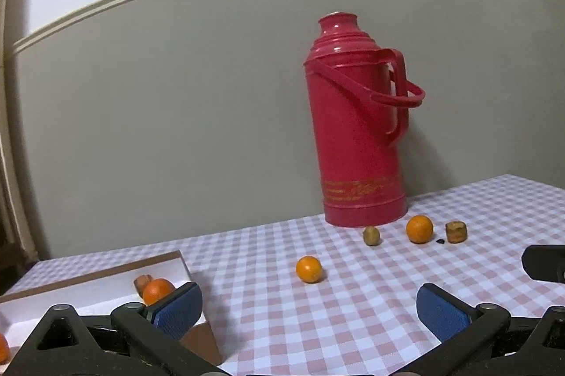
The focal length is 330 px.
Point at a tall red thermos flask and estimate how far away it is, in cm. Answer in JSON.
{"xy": [357, 122], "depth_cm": 50.2}
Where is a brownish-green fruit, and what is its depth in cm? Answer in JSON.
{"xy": [371, 235], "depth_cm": 45.6}
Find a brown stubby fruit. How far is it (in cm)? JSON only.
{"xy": [456, 232], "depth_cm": 41.8}
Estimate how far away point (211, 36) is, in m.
0.580
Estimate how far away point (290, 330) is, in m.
0.299
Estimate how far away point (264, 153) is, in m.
0.649
